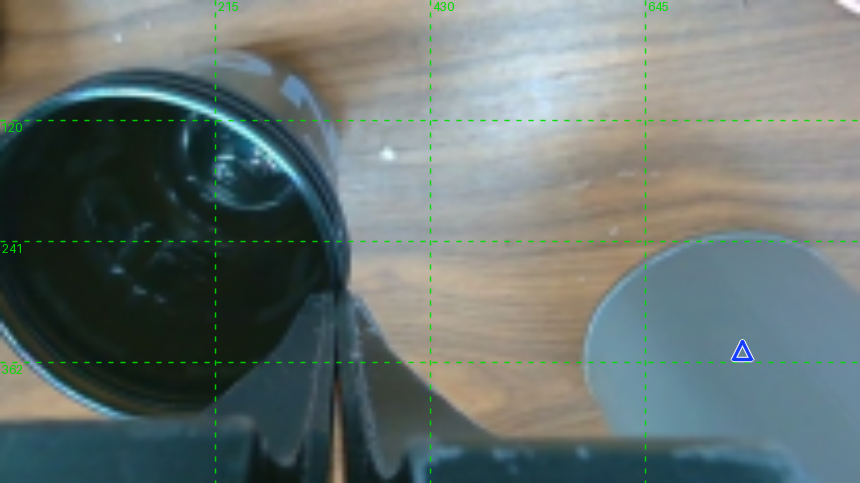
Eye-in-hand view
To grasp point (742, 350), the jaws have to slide right.
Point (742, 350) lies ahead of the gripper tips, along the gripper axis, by 2.0 centimeters.
